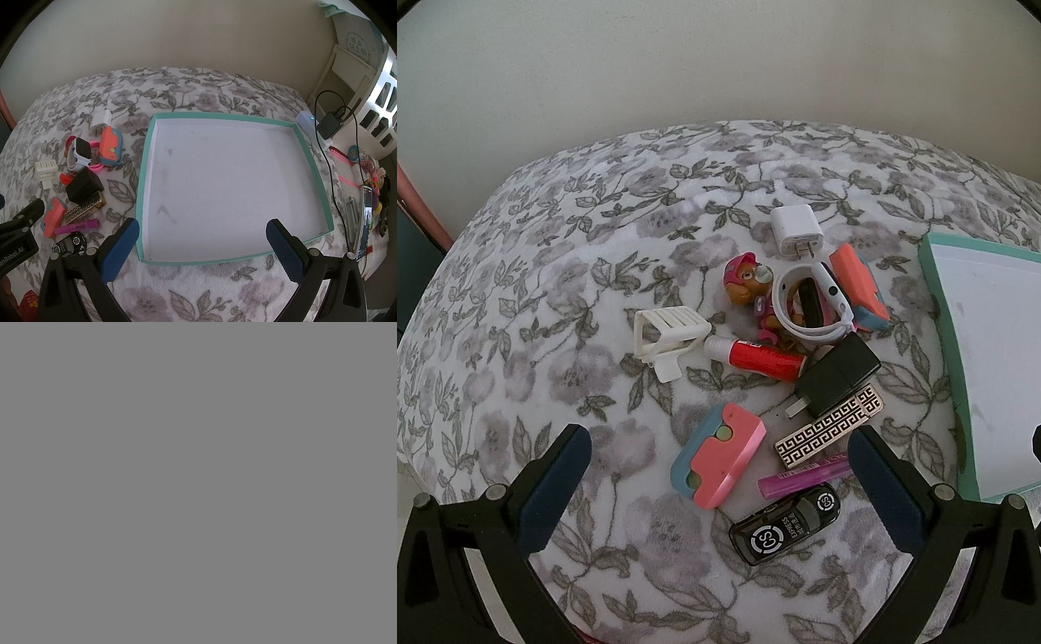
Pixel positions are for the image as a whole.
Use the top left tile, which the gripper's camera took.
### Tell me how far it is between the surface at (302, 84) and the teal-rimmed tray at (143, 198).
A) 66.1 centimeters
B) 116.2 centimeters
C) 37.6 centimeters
A) 66.1 centimeters

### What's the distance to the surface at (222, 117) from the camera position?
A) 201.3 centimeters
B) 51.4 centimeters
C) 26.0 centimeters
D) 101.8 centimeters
C) 26.0 centimeters

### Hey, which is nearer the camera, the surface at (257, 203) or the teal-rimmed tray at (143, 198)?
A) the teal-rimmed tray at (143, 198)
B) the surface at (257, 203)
A) the teal-rimmed tray at (143, 198)

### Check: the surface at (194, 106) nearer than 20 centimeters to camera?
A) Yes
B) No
B) No

